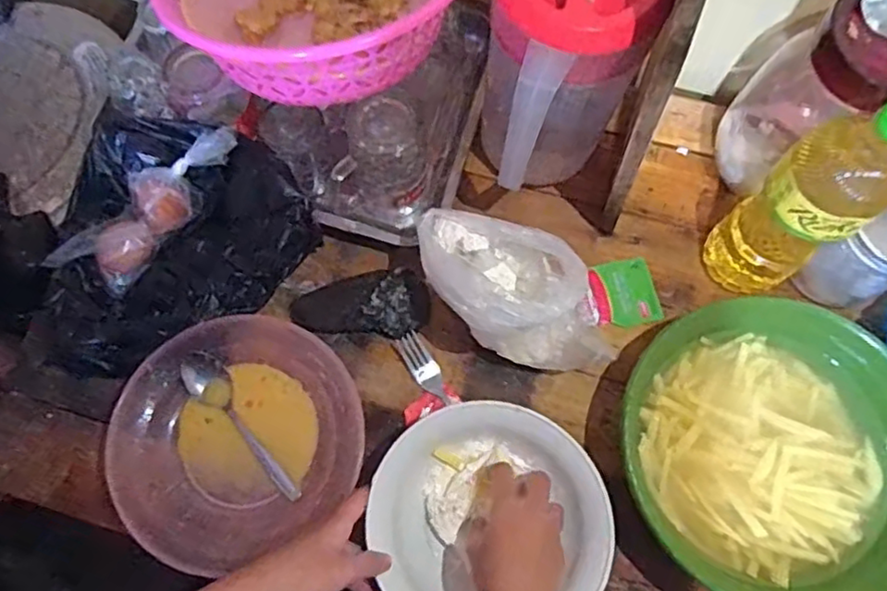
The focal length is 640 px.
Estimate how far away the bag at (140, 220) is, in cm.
59.0
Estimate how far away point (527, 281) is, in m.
0.507
